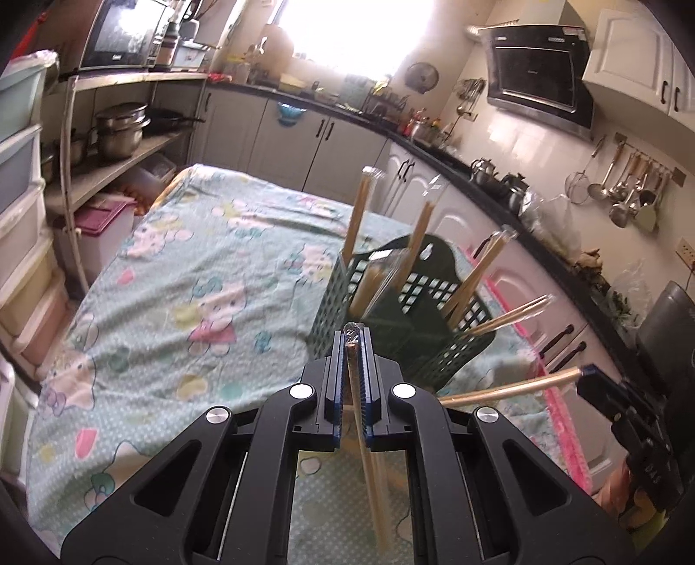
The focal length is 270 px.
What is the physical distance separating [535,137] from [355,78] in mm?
1445

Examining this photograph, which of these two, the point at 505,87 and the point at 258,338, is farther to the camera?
the point at 505,87

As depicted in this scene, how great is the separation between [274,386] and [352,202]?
5.870 feet

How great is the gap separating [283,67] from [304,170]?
0.935 meters

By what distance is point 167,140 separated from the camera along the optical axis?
97.7 centimetres

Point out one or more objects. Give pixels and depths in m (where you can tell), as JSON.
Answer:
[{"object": "dark green slotted basket", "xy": [408, 313]}, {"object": "cartoon-print cloth", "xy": [183, 278], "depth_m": 0.286}]

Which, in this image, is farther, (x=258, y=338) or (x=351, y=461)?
(x=258, y=338)

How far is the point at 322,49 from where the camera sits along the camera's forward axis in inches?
62.06

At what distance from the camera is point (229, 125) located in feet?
4.470

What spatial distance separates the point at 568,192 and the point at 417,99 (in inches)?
60.83

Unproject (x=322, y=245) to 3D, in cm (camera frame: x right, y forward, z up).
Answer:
(-4.2, 46.5, 5.5)

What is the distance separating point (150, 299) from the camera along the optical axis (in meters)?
0.241

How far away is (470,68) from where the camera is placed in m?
1.616

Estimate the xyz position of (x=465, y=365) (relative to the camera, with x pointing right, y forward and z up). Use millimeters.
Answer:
(174, 349, -130)

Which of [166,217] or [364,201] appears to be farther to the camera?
[166,217]

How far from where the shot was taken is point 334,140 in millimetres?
1570

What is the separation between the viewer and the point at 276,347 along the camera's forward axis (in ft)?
0.902

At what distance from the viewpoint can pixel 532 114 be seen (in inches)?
41.09
